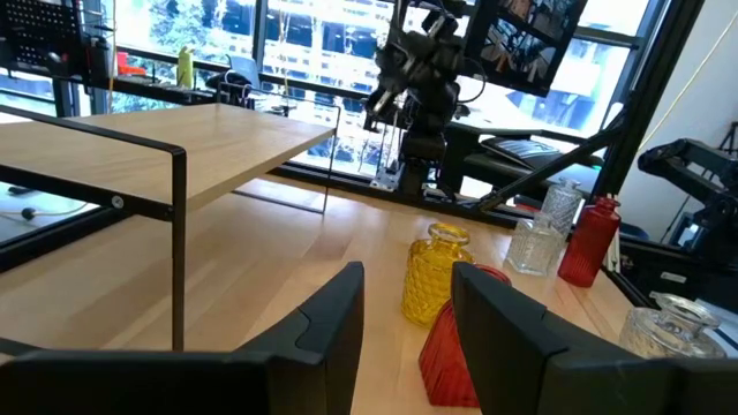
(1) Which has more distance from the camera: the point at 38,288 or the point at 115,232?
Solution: point at 115,232
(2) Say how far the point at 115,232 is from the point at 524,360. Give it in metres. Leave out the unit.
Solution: 0.515
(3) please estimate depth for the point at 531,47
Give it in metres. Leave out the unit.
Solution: 1.303
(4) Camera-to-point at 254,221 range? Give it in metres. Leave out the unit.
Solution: 0.552
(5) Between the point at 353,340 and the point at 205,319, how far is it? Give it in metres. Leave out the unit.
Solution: 0.309
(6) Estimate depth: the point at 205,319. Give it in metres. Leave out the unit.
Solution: 0.341
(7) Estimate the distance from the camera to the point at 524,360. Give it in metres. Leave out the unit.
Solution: 0.065
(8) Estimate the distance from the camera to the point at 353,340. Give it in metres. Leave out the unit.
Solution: 0.080
